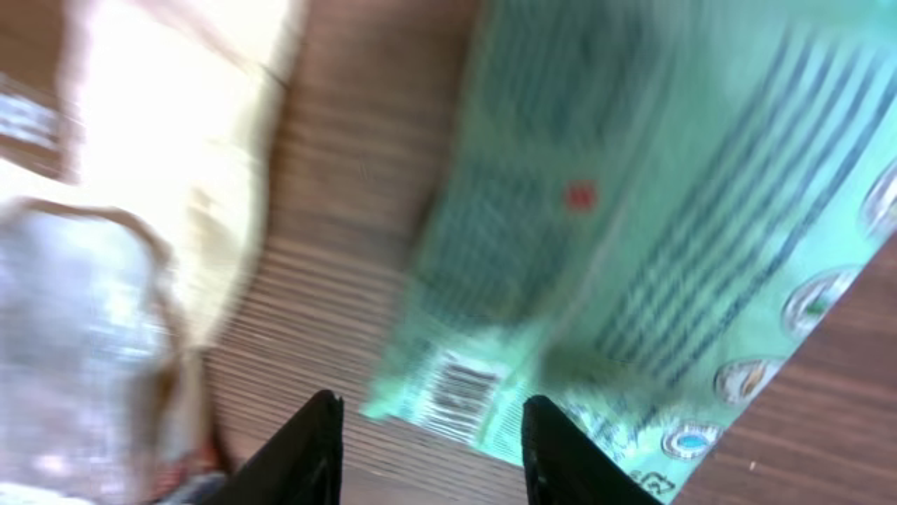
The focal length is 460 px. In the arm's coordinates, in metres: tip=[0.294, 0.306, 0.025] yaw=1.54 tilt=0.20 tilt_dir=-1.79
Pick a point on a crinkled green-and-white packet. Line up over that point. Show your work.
Crinkled green-and-white packet: at (642, 337)
Where the gripper would land: (466, 338)
Offset right in the picture ~ 0.043 m
Offset up in the picture ~ 0.007 m
Picture right, in the arm's axes = (cos(yaw), sin(yaw)) = (cos(1.54), sin(1.54)) = (0.031, 1.000)
Picture up, in the arm's axes = (-sin(yaw), cos(yaw)) = (-1.000, 0.031)
Move = offset right * picture right + offset up * picture up = 0.043 * (0.031, 1.000) + 0.007 * (-1.000, 0.031) = (-0.006, 0.043) m
Target = tip + move = (0.294, 0.306) + (-0.006, 0.043) = (0.288, 0.349) m
Distance to move = sqrt((-0.006)**2 + 0.043**2) = 0.043 m
Lined up before the move (within 0.02 m)? 0.043 >= 0.02, so no
